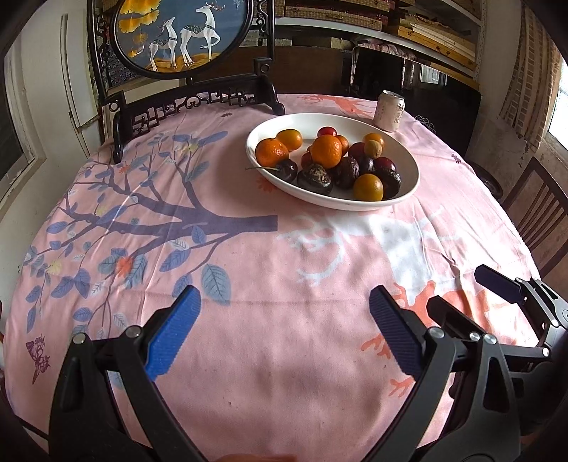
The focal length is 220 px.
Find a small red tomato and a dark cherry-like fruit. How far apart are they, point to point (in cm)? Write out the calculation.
Small red tomato: pixel (332, 130), depth: about 32.5 cm
Dark cherry-like fruit: pixel (314, 178), depth: about 23.8 cm
Gap in the image plane: about 11.1 cm
Depth gap = 32.5 - 23.8 = 8.7 cm
Straight-line distance = sqrt(gap in the image plane^2 + depth gap^2) = sqrt(11.1^2 + 8.7^2) = 14.1 cm
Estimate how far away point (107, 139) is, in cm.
39.7
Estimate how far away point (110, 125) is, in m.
0.935
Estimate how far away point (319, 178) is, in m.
0.240
